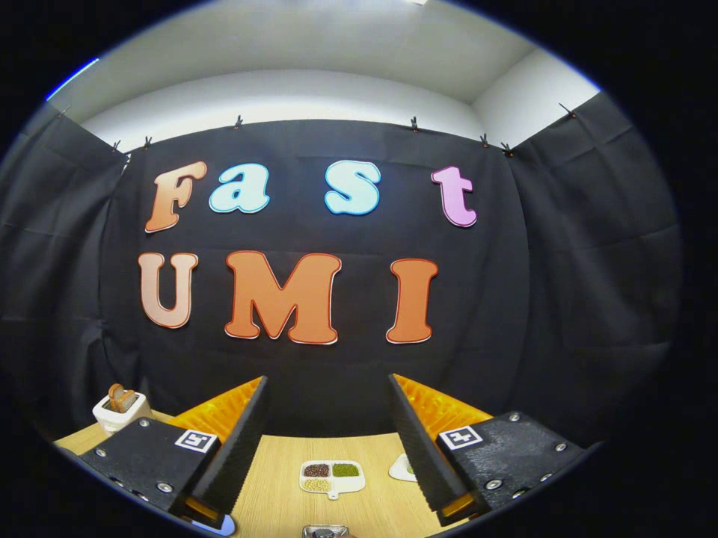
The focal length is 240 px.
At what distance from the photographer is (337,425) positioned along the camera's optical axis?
0.643 meters

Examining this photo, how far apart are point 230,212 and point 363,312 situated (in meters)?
0.524

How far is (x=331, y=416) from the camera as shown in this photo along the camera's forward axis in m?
0.644

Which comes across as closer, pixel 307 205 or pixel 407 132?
pixel 307 205

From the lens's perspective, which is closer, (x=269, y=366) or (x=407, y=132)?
(x=269, y=366)

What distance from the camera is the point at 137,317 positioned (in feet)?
1.998

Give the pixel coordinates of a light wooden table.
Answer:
(278,493)

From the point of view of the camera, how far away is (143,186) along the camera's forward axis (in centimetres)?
61.2

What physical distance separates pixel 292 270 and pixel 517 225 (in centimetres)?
80.0

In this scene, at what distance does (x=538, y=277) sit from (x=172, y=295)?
4.141 feet

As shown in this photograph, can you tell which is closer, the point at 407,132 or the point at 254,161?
the point at 254,161

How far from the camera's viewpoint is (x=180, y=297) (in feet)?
2.045

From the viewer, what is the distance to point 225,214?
0.649 m

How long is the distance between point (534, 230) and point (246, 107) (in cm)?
124.9

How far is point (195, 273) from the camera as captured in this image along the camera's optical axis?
630mm

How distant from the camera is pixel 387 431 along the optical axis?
657 millimetres

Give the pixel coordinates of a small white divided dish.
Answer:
(332, 478)

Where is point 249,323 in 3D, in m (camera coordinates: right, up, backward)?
(-0.312, -0.181, -0.637)

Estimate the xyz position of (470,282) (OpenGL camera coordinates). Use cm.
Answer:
(36.1, -4.7, -73.6)
